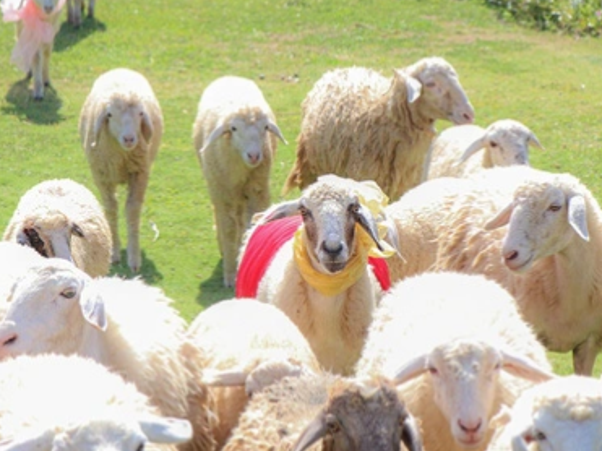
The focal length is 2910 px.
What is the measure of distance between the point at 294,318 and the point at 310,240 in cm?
55

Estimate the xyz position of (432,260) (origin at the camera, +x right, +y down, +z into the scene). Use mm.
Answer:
(755, 200, 16682)

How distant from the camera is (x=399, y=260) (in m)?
16.7

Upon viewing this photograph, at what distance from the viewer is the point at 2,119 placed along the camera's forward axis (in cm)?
2742

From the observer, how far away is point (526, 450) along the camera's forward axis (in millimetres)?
10184

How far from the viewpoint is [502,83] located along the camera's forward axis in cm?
2972

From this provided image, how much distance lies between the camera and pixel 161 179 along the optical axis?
24.7 m

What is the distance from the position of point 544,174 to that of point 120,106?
6.28m

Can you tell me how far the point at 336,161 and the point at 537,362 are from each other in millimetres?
8388

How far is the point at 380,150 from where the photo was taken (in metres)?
20.7

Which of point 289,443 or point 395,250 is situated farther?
point 395,250

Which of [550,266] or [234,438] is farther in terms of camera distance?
[550,266]

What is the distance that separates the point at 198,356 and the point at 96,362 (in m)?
1.31

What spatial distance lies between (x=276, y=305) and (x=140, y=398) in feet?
13.1

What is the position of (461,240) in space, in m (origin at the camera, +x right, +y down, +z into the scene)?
(0.88, 0.08, 15.99)

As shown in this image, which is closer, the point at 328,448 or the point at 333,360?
the point at 328,448

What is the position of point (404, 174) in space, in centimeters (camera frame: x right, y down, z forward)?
(75, -37, 2098)

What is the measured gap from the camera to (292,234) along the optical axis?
1616 centimetres

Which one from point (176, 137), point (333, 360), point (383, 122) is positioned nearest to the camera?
point (333, 360)

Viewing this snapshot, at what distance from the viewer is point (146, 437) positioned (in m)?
9.81

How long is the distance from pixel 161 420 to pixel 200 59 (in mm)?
21340

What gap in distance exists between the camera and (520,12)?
114ft

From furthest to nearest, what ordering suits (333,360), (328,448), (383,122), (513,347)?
(383,122) > (333,360) > (513,347) > (328,448)
